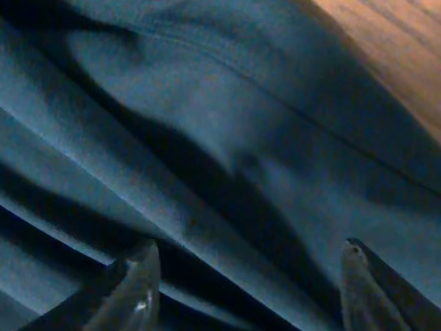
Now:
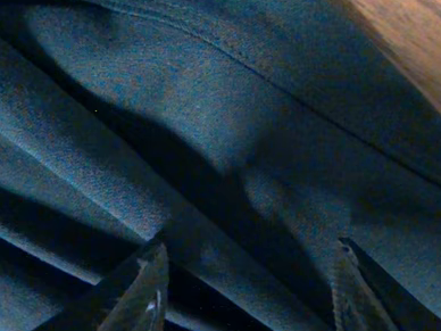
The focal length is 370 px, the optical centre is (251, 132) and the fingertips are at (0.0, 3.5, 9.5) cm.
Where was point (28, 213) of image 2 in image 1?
[62, 208]
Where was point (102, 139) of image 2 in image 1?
[129, 143]
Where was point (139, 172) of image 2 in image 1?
[160, 172]
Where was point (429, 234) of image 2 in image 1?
[411, 227]
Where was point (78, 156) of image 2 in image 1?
[110, 159]
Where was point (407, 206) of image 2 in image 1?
[392, 201]
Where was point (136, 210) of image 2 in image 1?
[158, 205]
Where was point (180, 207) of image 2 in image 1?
[191, 202]
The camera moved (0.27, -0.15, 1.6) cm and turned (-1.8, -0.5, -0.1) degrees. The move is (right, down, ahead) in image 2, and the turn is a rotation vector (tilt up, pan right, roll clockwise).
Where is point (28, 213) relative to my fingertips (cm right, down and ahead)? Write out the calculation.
Match in image 1: (62, 208)
Lens distortion: small
Without the rotation = (62, 208) rotated by (1.8, 0.5, 0.1) degrees = (67, 195)
Shift in x = 67 - 28 = 39 px
Pixels from centre = 67 - 251 = -184 px
Depth = (focal length * move right - pixels from centre * move ahead) / shift = (370 * 0.27 - (-184) * 1.6) / 39 = (99.9 - (-294.4)) / 39 = 394.3 / 39 = 10.1 cm
Right of the camera = (x - centre x) * depth / focal length = (28 - 251) * 10.1 / 370 = -6.1 cm
Down from the camera = (y - centre y) * depth / focal length = (213 - 132) * 10.1 / 370 = 2.2 cm
From the fingertips = (right, down, depth) - fingertips = (-6.1, 2.2, 10.1) - (0.0, 3.5, 9.5) = (-6.1, -1.3, 0.6) cm
Would closing now pinch that exact spot? no
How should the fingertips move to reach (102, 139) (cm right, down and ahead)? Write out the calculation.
Match in image 1: (129, 143)
Lens distortion: small
Without the rotation = (129, 143) rotated by (1.8, 0.5, 0.1) degrees = (133, 131)
Shift in x = 133 - 102 = 31 px
Pixels from centre = 133 - 251 = -118 px
Depth = (focal length * move right - pixels from centre * move ahead) / shift = (370 * 0.27 - (-118) * 1.6) / 31 = (99.9 - (-188.8)) / 31 = 288.7 / 31 = 9.3 cm
Right of the camera = (x - centre x) * depth / focal length = (102 - 251) * 9.3 / 370 = -3.7 cm
Down from the camera = (y - centre y) * depth / focal length = (139 - 132) * 9.3 / 370 = 0.2 cm
From the fingertips = (right, down, depth) - fingertips = (-3.7, 0.2, 9.3) - (0.0, 3.5, 9.5) = (-3.7, -3.3, -0.2) cm
Would closing now pinch that exact spot? no
